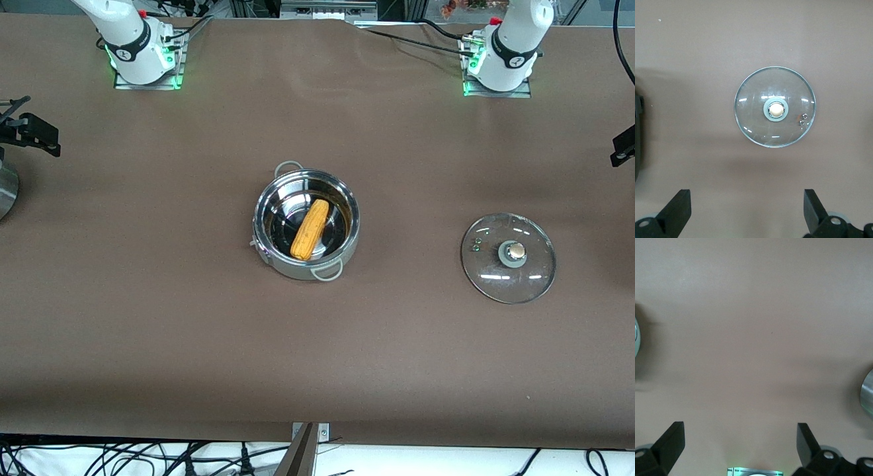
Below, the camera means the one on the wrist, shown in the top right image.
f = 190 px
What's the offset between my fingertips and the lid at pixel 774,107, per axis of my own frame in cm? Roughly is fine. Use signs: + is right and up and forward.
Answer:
(5, 7, 36)
